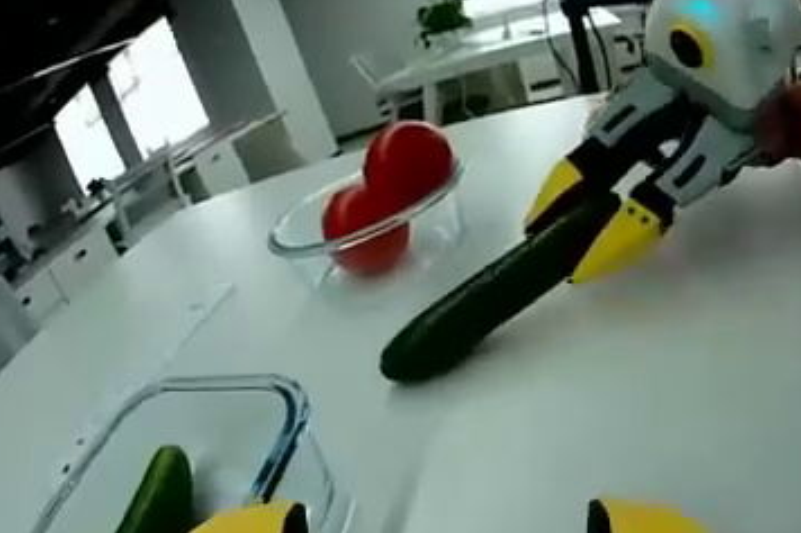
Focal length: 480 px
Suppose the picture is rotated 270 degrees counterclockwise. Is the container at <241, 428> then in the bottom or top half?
top
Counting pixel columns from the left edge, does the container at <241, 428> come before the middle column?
yes
